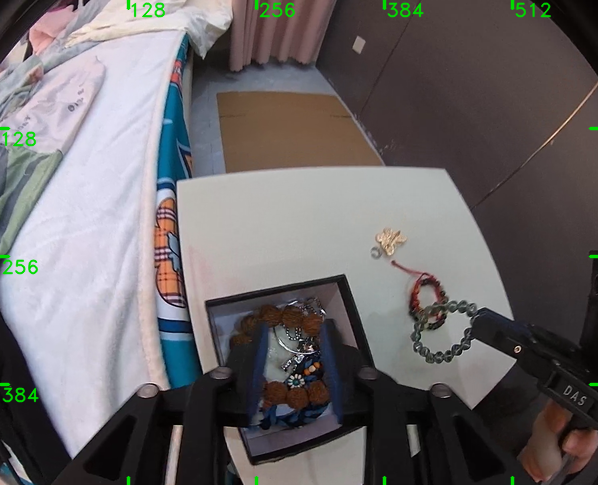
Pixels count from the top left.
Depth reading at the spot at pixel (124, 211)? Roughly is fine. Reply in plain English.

The spot at pixel (124, 211) sits about 216 mm away.

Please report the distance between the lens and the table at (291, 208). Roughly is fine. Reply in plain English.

The depth is 270 mm.

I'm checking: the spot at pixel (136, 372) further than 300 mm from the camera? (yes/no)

No.

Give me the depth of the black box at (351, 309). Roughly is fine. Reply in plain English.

About 175 mm.

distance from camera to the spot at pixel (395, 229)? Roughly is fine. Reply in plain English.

About 295 mm.

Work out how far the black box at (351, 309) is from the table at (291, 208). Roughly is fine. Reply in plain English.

Roughly 137 mm.

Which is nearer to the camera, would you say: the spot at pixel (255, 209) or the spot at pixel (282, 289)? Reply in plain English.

The spot at pixel (282, 289) is closer to the camera.

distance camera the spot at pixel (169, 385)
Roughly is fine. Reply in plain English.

The camera is 161 mm from the spot at pixel (169, 385).

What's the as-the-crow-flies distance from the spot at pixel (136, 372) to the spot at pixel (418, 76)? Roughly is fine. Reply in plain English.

Around 1143 mm.

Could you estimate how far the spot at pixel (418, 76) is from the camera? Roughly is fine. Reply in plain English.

Approximately 728 mm.

